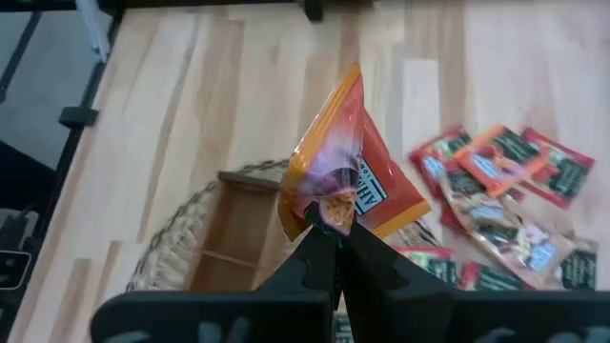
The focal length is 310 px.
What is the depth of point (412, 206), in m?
0.116
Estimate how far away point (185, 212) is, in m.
0.383
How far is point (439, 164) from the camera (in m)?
0.358
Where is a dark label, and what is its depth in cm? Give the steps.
Location: (518, 151)
Opposite edges: (499, 135), (528, 159)
Span in the image = sqrt((528 - 499)^2 + (159 - 135)^2) = 38 px
Physical span ≈ 4.1 cm
Distance from the camera = focal length * physical span / span in the image = 310 * 4.1 / 38 = 33.4 cm
